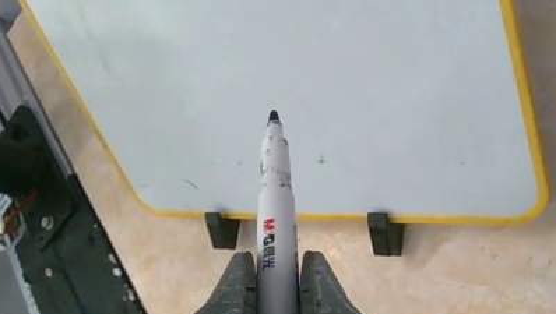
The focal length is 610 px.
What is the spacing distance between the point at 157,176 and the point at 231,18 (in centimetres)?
17.6

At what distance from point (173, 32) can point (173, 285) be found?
0.240 metres

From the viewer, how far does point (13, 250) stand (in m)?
0.693

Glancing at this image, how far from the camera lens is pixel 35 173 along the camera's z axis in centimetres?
68.7

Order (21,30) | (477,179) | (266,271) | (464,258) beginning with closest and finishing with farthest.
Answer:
1. (266,271)
2. (477,179)
3. (464,258)
4. (21,30)

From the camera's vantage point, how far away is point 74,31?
1.455 ft

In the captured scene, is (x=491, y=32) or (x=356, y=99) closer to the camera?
(x=491, y=32)

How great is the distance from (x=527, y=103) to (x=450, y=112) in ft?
0.134

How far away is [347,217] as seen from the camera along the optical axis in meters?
0.411

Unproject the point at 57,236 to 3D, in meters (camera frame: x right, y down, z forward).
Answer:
(-0.234, 0.085, 0.649)

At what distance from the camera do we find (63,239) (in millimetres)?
643

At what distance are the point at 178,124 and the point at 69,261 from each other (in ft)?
0.879

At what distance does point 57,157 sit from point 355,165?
1.419 feet

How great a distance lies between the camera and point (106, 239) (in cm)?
60.7

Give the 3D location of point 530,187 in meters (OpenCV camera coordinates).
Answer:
(0.139, 0.017, 0.327)

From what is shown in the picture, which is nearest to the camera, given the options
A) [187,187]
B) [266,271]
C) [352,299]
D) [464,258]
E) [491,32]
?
[266,271]

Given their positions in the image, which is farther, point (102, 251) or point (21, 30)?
point (21, 30)

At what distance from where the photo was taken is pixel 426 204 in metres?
0.370

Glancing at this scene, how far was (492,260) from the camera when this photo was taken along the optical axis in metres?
0.373

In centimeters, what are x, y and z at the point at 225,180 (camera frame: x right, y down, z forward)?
(-3.9, 1.8, 45.4)

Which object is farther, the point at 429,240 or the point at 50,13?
the point at 50,13

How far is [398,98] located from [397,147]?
0.033 m

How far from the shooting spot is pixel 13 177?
667 millimetres
